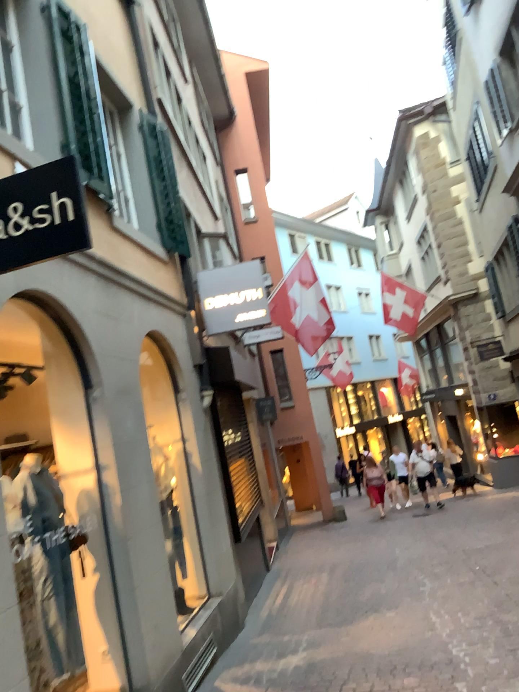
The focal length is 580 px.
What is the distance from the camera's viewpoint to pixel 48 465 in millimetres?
4027

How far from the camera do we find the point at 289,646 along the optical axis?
4855 mm

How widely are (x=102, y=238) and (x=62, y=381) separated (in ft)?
4.02

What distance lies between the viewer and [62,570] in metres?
3.46

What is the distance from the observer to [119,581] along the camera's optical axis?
385 centimetres

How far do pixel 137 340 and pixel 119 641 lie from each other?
2.26 metres

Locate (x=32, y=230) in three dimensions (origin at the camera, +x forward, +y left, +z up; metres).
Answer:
(2.33, 0.91, 0.44)

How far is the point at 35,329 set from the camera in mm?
4062

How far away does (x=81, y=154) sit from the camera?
445cm

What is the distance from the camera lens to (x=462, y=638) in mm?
4387

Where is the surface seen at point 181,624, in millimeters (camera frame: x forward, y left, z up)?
(4480, 597, -2215)

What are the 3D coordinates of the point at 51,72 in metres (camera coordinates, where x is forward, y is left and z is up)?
(4.41, 1.58, 2.03)

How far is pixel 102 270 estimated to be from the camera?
4.41 m

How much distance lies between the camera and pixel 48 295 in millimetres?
3674

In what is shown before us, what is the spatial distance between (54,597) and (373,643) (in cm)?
256
